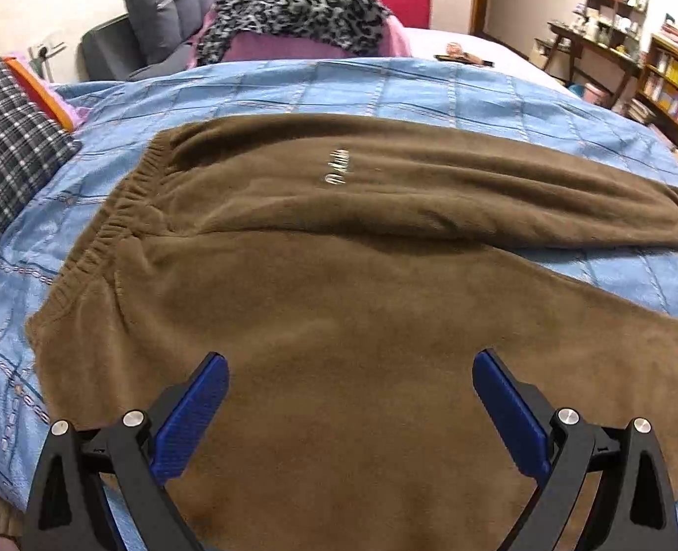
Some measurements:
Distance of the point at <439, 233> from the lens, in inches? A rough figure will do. 10 inches.
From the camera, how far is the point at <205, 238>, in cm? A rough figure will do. 26 centimetres.
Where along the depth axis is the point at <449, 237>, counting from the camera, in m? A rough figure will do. 0.26 metres.
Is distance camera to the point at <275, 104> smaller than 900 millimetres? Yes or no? Yes.
